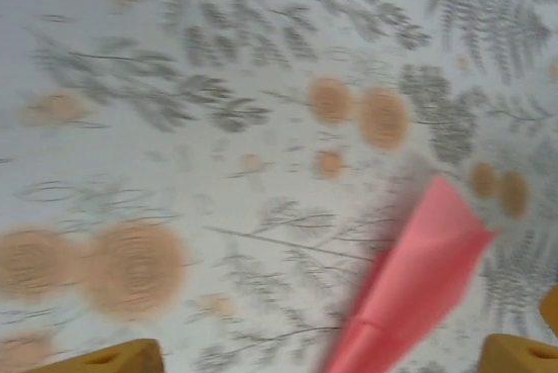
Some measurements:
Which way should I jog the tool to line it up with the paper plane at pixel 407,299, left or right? Right
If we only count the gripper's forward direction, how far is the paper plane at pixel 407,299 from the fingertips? Approx. 5.3 in
